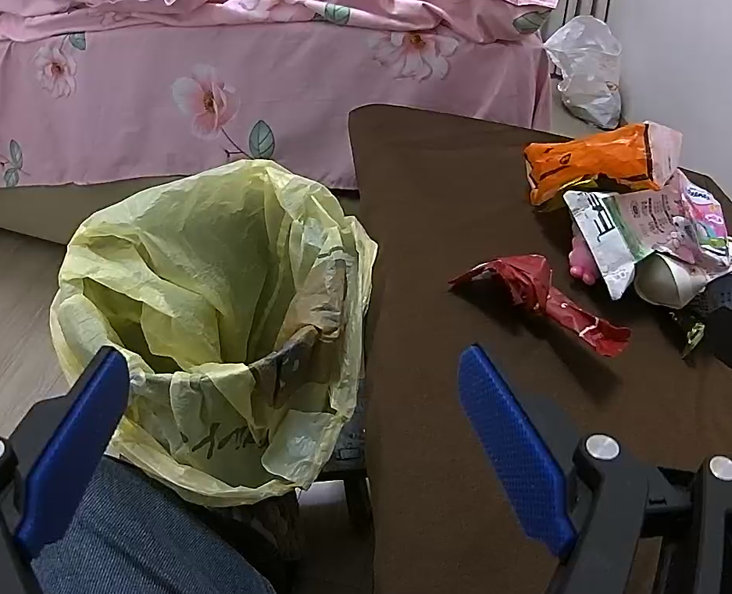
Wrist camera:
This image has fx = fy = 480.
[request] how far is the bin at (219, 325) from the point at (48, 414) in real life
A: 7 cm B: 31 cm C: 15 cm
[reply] B
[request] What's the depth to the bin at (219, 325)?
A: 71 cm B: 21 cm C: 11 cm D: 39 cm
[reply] D
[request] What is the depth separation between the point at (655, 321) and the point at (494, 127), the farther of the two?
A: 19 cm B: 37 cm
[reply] A
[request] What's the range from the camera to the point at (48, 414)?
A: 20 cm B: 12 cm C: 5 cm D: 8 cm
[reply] D
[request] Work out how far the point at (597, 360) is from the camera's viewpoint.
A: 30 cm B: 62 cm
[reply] A
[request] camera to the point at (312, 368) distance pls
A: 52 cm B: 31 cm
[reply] B
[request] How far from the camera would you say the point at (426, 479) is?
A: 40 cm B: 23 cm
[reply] B
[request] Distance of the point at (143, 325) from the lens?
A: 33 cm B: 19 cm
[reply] A
